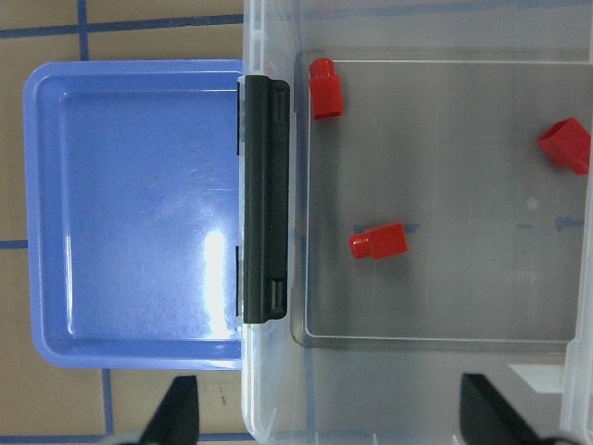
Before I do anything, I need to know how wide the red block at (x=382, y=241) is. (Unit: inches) 1.3 inches
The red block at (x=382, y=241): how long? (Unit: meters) 0.056 meters
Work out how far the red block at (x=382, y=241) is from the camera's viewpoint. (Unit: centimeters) 44.3 centimeters
